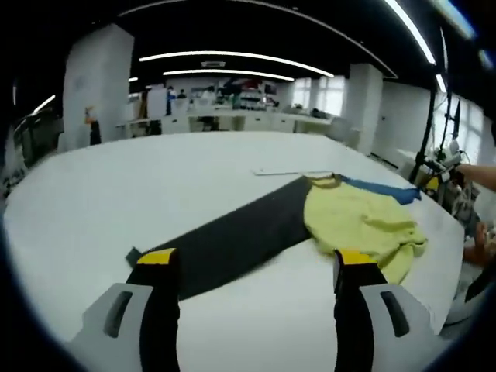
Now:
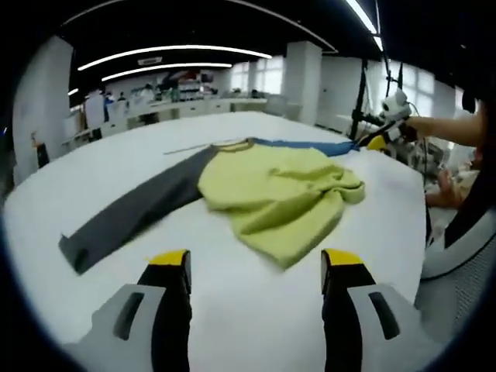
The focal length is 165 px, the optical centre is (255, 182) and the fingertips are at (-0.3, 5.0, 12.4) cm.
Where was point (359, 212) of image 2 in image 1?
[421, 265]
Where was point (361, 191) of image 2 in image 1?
[424, 246]
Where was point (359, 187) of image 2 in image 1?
[424, 243]
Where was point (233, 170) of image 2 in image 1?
[331, 210]
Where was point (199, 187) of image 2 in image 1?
[305, 223]
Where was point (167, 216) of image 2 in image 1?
[281, 253]
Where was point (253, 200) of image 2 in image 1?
[350, 245]
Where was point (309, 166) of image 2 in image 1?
[391, 217]
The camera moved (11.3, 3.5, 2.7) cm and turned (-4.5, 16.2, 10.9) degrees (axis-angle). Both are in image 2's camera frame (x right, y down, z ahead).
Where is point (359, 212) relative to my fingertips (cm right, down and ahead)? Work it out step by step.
Match in image 1: (421, 265)
Lens distortion: too large to triangulate
Estimated depth: about 22.8 cm
Right of the camera: about 17.3 cm
Down from the camera: about 5.0 cm
Offset = (right, down, depth) - fingertips = (17.3, 5.0, 22.8) - (-0.3, 5.0, 12.4) = (17.6, 0.0, 10.4) cm
Would the fingertips close on that exact spot? no
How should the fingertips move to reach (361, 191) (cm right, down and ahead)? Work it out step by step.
Match in image 1: (424, 246)
Lens distortion: too large to triangulate
Estimated depth: about 25.6 cm
Right of the camera: about 19.5 cm
Down from the camera: about 1.7 cm
Offset = (right, down, depth) - fingertips = (19.5, 1.7, 25.6) - (-0.3, 5.0, 12.4) = (19.8, -3.3, 13.2) cm
Would the fingertips close on that exact spot? no
